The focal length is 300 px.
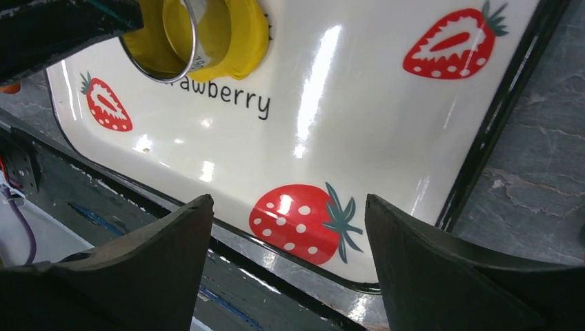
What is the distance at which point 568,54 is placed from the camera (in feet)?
0.410

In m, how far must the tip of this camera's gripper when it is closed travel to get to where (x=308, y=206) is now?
0.064

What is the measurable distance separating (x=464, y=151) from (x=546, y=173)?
1.47 inches

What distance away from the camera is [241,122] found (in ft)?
0.690

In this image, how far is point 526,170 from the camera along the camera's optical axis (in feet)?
0.481

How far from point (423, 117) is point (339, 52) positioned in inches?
2.27

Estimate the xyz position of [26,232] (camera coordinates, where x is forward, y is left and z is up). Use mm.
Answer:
(484, 433, -107)

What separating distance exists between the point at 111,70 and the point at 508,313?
0.295 metres

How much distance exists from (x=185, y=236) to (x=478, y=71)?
148 mm

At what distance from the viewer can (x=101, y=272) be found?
6.2 cm

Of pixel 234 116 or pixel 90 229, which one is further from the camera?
pixel 90 229

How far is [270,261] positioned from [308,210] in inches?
2.86

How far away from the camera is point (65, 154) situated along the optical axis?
1.152ft

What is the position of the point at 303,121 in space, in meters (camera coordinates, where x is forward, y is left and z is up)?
(0.189, -0.008, 0.029)

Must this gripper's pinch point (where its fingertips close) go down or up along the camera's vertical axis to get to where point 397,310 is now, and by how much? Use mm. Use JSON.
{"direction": "down", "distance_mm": 34}

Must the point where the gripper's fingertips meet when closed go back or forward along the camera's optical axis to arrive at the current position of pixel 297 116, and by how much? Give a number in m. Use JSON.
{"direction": "forward", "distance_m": 0.040}

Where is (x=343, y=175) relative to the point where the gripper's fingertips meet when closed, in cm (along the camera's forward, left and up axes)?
(4.1, -3.5, 1.2)

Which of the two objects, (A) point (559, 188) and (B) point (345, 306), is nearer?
(A) point (559, 188)

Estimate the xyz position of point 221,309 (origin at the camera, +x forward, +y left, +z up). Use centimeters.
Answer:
(31.0, 7.2, -15.0)

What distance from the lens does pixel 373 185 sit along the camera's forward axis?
183mm

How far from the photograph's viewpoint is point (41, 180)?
393mm

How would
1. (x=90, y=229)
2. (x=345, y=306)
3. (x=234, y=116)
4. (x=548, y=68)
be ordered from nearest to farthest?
1. (x=548, y=68)
2. (x=234, y=116)
3. (x=345, y=306)
4. (x=90, y=229)

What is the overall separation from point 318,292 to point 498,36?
8.22 inches

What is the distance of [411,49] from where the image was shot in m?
0.148

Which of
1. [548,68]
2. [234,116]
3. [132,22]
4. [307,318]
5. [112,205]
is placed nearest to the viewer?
[548,68]

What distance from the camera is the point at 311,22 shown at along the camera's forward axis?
164mm

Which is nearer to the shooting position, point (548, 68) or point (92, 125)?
point (548, 68)
